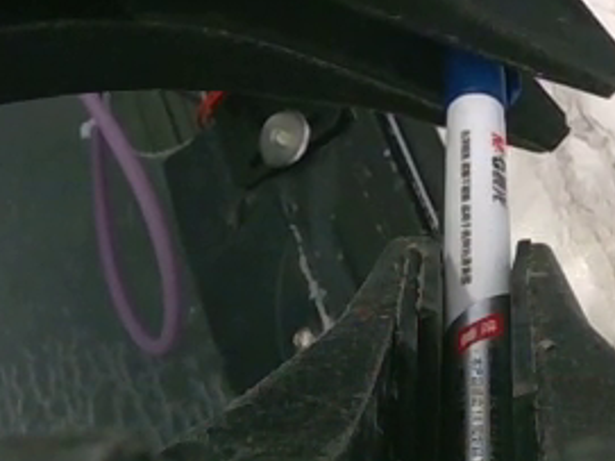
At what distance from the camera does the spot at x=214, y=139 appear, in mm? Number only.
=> 533
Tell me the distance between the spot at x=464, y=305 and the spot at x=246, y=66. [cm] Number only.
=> 6.9
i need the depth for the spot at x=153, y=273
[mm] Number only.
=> 539
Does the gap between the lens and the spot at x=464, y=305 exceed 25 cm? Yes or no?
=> no
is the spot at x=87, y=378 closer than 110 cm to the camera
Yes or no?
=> yes
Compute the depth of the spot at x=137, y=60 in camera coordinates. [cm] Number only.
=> 15.6
